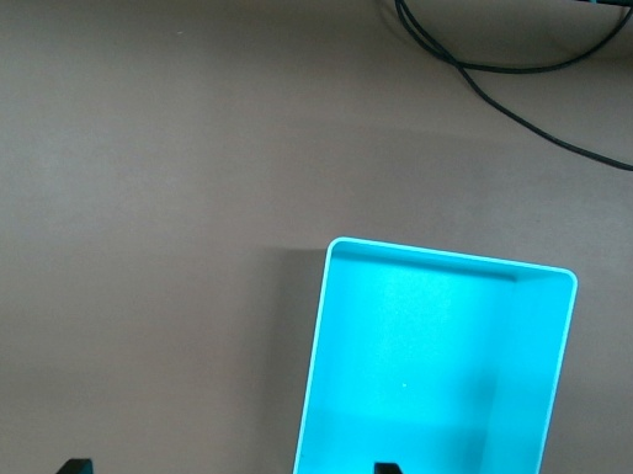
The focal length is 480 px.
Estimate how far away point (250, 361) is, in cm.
55.9
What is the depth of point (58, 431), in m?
0.574
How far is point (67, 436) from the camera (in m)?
0.575
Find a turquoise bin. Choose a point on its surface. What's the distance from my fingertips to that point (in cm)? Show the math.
Where the fingertips would meet: pixel (237, 470), depth ≈ 16.4 cm
Turquoise bin: pixel (440, 345), depth ≈ 54.7 cm
Forward = object depth − fingertip depth = 54.7 − 16.4 = 38.3 cm
Right of the fingertips ≈ 20.7 cm
Down from the fingertips ≈ -0.5 cm
Total distance = √(forward² + right² + down²) = √(38.3² + 20.7² + (-0.5)²) = 43.5 cm
